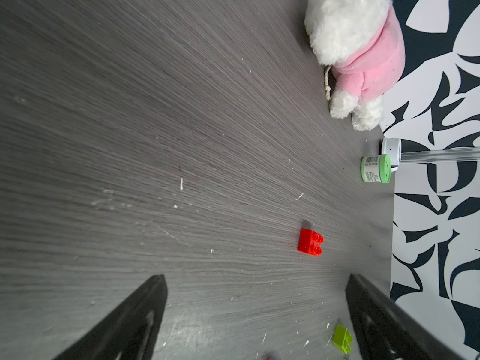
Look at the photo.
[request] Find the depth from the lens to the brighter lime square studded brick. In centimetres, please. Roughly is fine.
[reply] 37
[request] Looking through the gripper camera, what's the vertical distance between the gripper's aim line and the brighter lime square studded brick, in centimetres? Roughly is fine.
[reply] 34 down
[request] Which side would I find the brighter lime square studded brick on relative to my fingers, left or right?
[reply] right
